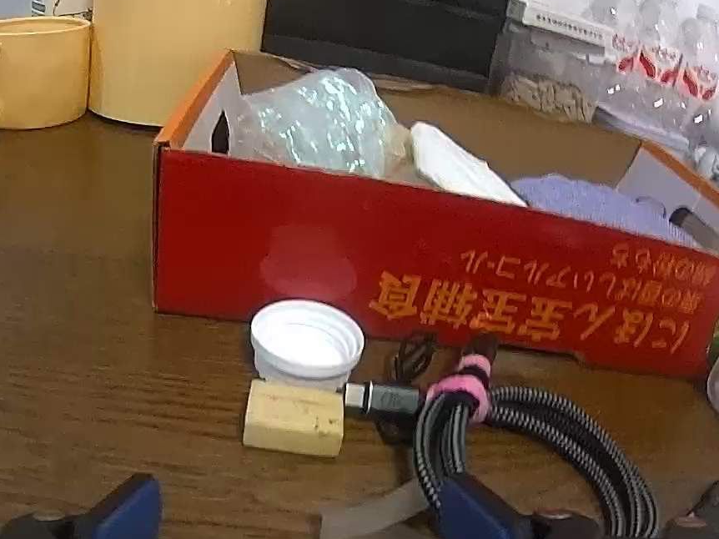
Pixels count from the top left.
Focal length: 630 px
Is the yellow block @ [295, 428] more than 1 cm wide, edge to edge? yes
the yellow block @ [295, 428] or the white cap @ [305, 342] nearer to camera the yellow block
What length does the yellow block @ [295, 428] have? 1.2 in
